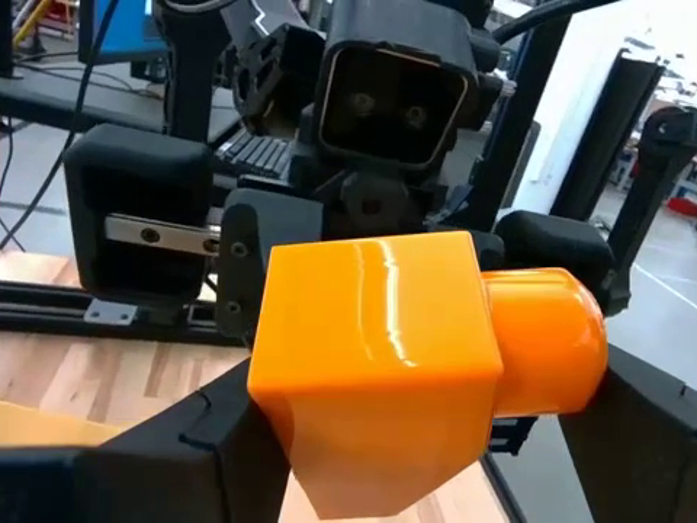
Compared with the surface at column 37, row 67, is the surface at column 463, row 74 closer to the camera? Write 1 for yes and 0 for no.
1
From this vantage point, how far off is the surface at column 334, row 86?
5.8 in
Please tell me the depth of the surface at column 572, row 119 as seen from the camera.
143.0 in
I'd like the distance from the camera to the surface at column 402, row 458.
3.5 in
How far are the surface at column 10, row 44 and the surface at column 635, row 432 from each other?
46.4 in
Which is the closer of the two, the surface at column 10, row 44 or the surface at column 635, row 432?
the surface at column 635, row 432
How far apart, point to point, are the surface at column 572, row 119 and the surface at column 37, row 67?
143.4 in
